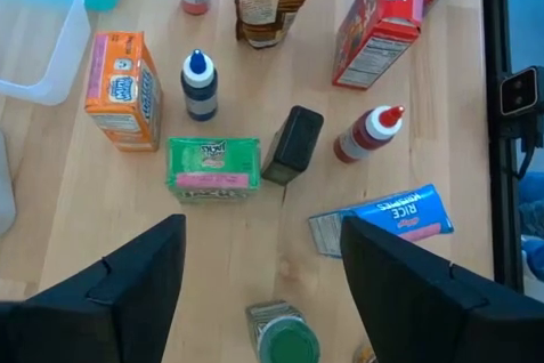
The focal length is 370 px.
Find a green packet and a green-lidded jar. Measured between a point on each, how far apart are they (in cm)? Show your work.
Green packet: pixel (213, 164), depth ≈ 27.5 cm
Green-lidded jar: pixel (284, 339), depth ≈ 26.7 cm
Difference in the image plane ≈ 13.7 cm
Depth difference = 27.5 − 26.7 = 0.8 cm
Distance = √(difference in the image plane² + depth difference²) = √(13.7² + 0.8²) = 13.7 cm
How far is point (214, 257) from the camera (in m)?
0.383
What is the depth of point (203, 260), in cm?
38.2
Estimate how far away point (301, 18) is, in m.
0.447
